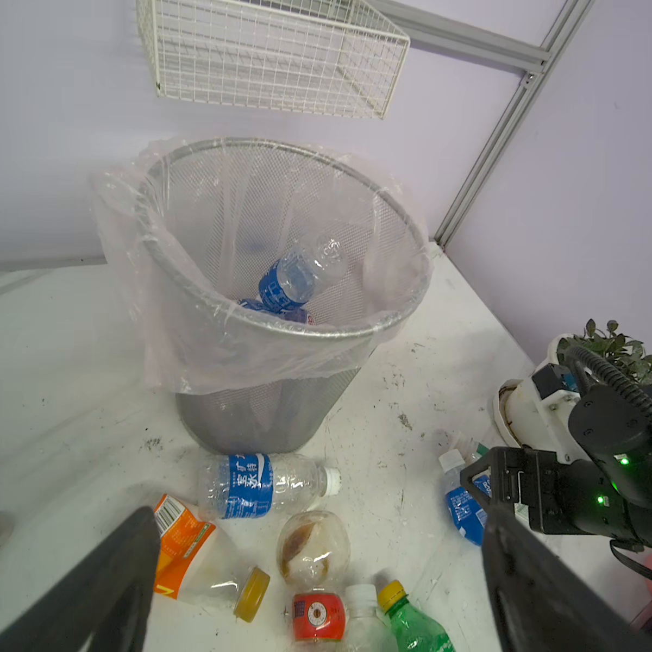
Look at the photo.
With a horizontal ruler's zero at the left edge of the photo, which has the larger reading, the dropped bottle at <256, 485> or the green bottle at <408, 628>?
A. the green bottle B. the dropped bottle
A.
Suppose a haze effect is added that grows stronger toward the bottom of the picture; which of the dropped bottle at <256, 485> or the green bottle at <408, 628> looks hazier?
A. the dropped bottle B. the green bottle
B.
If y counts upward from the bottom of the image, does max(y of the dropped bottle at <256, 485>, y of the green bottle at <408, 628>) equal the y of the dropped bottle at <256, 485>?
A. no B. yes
B.
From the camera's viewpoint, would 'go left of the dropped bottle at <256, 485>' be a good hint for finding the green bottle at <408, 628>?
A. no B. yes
A.
